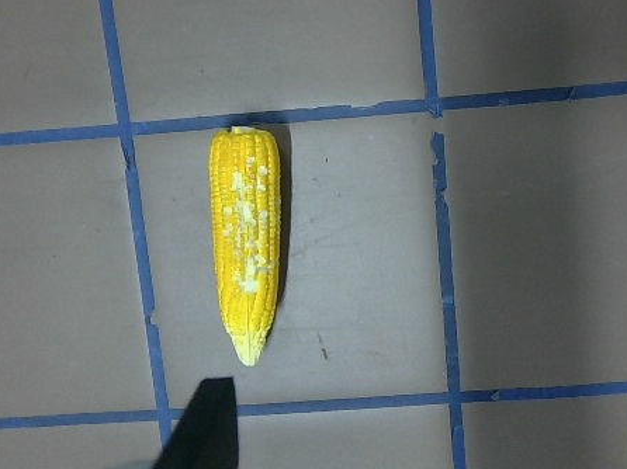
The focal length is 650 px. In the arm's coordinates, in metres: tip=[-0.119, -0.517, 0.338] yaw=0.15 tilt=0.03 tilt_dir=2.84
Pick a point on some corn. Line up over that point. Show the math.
Corn: pixel (245, 204)
Going straight down, the gripper lands at: (410, 186)
Offset right in the picture: about -0.117 m
Offset up in the picture: about -0.005 m
Picture right, in the arm's axes = (cos(yaw), sin(yaw)) = (cos(0.15), sin(0.15)) = (0.989, 0.149)
Picture up, in the arm's axes = (-sin(yaw), cos(yaw)) = (-0.149, 0.989)
Move = offset right * picture right + offset up * picture up = -0.117 * (0.989, 0.149) + (-0.005) * (-0.149, 0.989) = (-0.115, -0.022) m
New position = tip + move = (-0.119, -0.517) + (-0.115, -0.022) = (-0.234, -0.539) m
Length of the move = sqrt((-0.115)^2 + (-0.022)^2) = 0.117 m
Lined up before moving (within 0.02 m)? 0.117 >= 0.02, so no
